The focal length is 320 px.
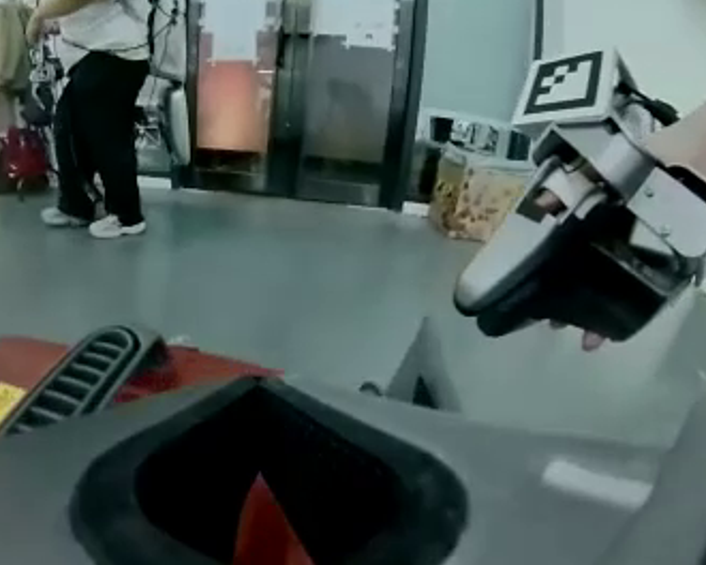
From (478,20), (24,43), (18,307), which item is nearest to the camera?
(18,307)

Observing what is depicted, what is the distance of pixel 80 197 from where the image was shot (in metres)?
1.052

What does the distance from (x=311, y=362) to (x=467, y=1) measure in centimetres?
225.7

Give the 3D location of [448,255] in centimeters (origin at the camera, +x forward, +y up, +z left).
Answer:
(159.8, 11.9, -45.8)

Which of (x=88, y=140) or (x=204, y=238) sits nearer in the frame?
(x=88, y=140)

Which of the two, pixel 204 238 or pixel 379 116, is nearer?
pixel 204 238

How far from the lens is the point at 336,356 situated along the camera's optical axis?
0.833m

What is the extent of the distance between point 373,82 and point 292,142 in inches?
25.06

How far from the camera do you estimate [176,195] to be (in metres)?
1.744

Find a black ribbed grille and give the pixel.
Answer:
[93,371]

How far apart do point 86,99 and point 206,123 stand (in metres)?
1.057

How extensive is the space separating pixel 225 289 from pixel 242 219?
697mm

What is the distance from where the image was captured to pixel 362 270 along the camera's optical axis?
129.0cm

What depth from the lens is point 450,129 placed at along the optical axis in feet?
6.555

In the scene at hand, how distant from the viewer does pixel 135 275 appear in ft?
3.061

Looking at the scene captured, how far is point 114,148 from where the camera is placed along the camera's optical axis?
929 mm

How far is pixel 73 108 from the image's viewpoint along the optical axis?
0.795m

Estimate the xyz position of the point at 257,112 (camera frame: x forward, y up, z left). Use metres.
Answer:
(1.775, 1.068, 0.558)
